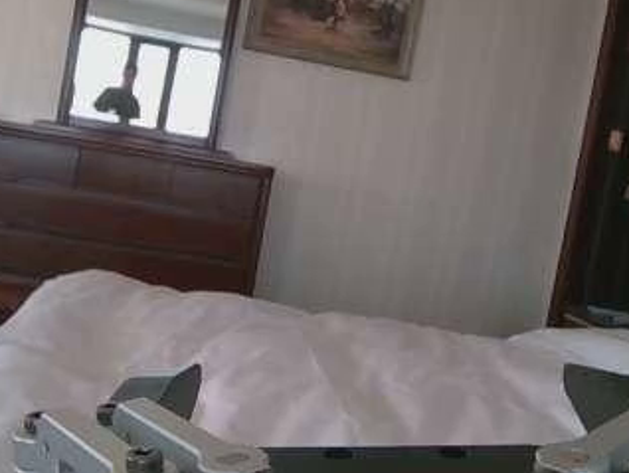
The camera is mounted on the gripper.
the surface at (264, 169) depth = 315 centimetres
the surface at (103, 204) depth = 307 centimetres
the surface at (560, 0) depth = 377 centimetres
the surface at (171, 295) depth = 157 centimetres
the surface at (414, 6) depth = 365 centimetres
